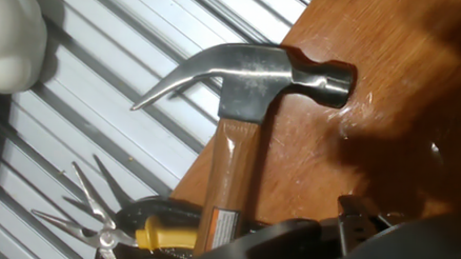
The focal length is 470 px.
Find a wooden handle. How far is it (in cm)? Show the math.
Position in the image: (239, 134)
Endpoints: (208, 186), (248, 193)
Size in the image = √((248 − 208)² + (193 − 186)²) = 41 px
Physical size ≈ 2.7 cm
Depth = focal length × physical size ÷ size in the image = 470 × 2.7 ÷ 41 = 31.0 cm
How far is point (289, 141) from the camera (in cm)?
34.0
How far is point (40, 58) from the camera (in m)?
0.355
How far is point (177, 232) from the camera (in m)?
0.334
